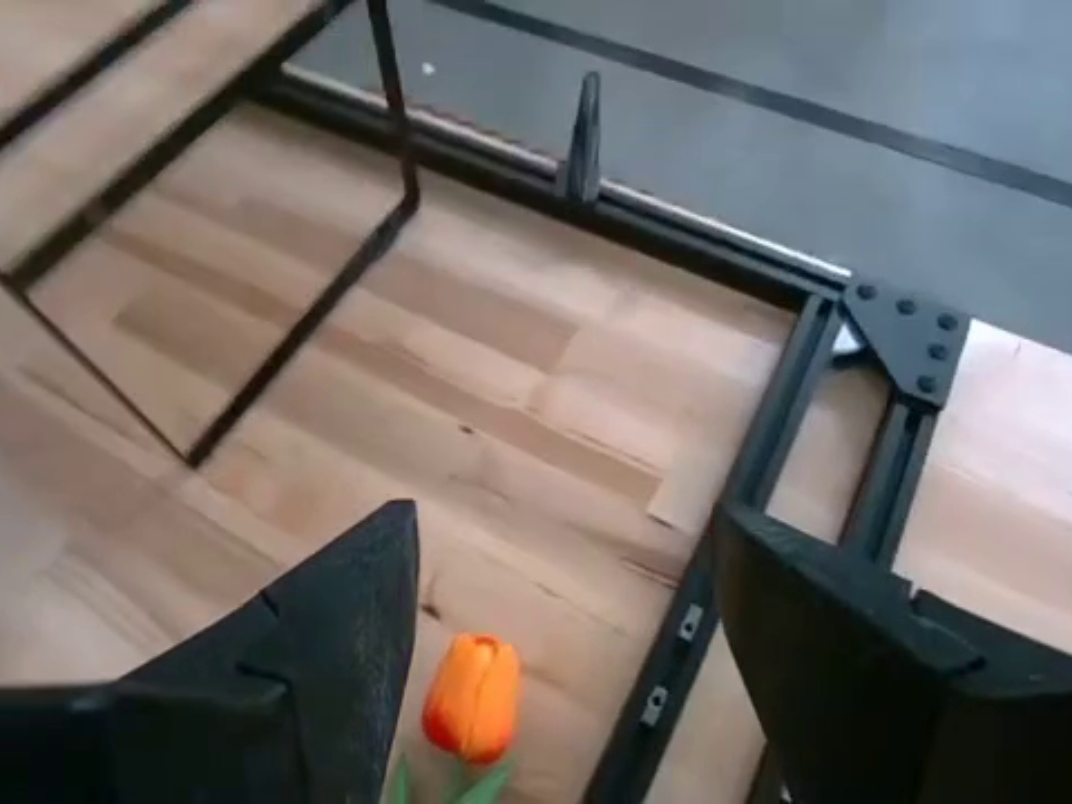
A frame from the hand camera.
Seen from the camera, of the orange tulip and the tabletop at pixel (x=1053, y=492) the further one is the tabletop.
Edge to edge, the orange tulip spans 0.032 m.
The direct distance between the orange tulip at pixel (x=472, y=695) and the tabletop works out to 0.282 m.
